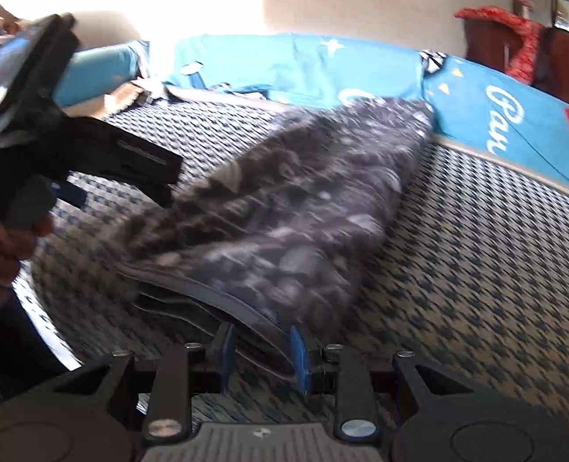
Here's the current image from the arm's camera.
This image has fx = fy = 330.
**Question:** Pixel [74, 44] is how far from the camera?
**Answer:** 5.7 in

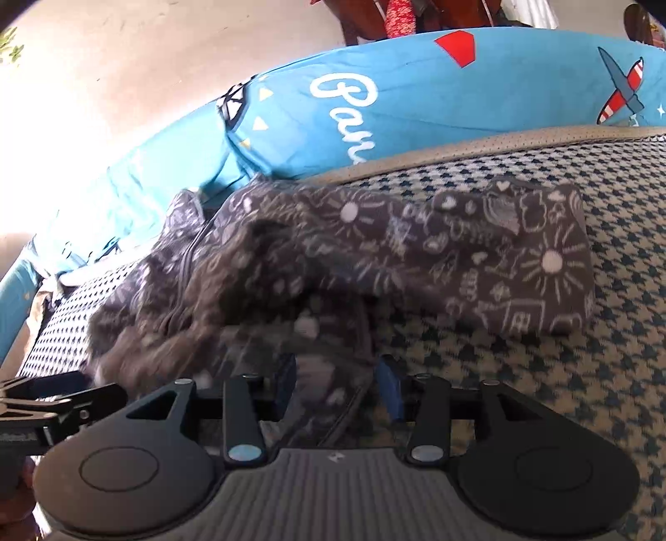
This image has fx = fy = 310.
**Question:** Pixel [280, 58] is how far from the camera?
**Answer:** 40.2 in

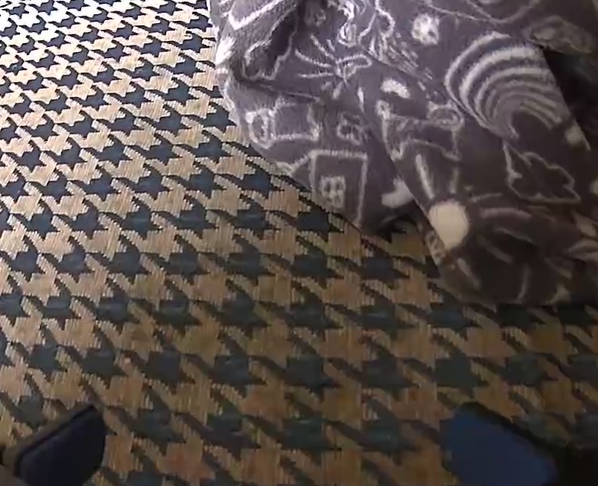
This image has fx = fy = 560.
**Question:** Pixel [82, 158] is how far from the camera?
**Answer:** 9.8 in

